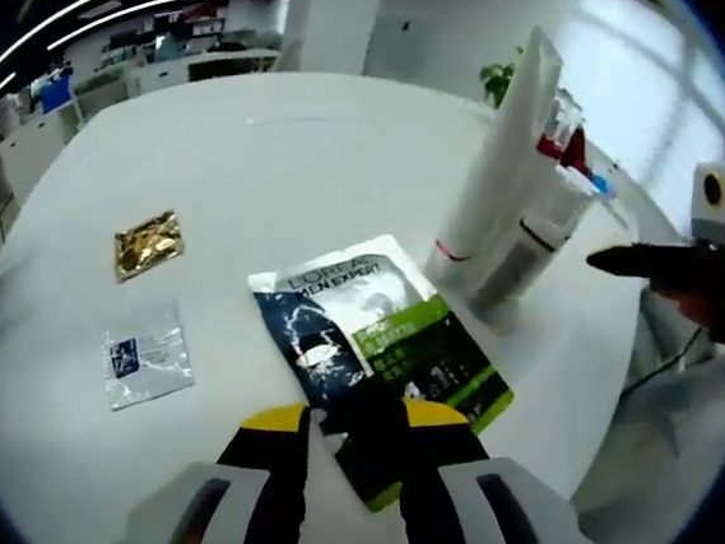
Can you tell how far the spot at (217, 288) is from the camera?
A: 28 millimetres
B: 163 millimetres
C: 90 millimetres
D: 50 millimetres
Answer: B
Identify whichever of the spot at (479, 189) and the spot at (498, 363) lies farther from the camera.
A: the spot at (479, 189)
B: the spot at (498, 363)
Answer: B
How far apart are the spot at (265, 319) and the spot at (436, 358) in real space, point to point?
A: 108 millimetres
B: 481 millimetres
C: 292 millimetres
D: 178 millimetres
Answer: A
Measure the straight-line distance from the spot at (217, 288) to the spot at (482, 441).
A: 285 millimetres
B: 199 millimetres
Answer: B
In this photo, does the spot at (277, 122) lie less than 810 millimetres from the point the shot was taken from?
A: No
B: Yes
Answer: B
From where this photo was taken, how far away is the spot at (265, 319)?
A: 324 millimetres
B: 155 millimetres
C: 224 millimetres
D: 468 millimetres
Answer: B
